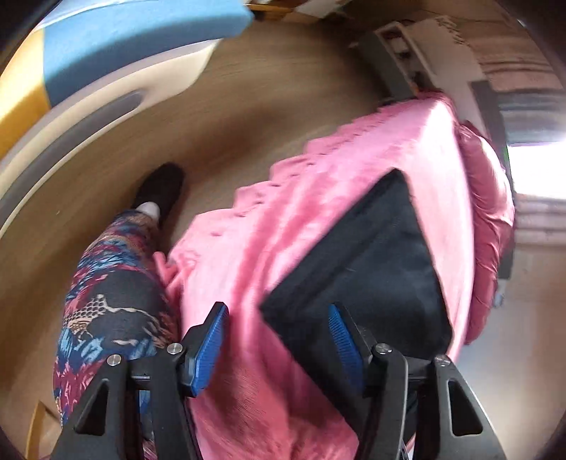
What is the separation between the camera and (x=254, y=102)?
0.64 meters

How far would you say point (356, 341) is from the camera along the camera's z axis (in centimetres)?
8.2

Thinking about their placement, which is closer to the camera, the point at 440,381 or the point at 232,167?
the point at 440,381

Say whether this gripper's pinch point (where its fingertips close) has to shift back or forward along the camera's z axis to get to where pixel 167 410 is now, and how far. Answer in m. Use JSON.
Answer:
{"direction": "back", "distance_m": 0.089}

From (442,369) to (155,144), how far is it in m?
0.67

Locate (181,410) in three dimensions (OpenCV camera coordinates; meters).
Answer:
(-0.028, 0.046, 0.043)

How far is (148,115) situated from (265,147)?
1.308ft

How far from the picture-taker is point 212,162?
0.57m

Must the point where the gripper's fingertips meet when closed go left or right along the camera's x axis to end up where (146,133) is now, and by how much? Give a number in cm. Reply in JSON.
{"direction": "left", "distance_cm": 37.1}

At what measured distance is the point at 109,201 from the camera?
1.386 feet

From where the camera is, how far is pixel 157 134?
477 millimetres

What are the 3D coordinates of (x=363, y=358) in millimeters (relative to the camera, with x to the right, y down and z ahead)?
(32, 43, 71)

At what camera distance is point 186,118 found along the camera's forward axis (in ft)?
1.70

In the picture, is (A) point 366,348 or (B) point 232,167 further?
(B) point 232,167

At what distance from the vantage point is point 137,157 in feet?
1.49

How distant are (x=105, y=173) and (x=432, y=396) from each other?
26.40 inches

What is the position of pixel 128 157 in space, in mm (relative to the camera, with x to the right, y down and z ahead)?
(-406, -238, 439)

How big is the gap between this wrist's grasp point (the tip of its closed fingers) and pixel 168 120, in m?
0.63

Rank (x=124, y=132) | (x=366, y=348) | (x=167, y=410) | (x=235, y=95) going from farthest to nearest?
(x=235, y=95) → (x=124, y=132) → (x=366, y=348) → (x=167, y=410)

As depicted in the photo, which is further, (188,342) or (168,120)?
(168,120)

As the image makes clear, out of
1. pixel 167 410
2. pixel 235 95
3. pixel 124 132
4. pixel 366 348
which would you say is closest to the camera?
pixel 167 410

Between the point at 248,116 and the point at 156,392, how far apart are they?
76.0cm

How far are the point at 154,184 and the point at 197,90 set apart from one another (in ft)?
1.16

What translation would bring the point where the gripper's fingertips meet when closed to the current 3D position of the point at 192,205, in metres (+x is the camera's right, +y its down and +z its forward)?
(-0.238, -0.147, 0.420)

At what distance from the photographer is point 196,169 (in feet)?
1.80

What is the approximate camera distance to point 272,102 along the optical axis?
0.68 metres

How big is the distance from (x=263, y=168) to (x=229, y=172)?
12.0 centimetres
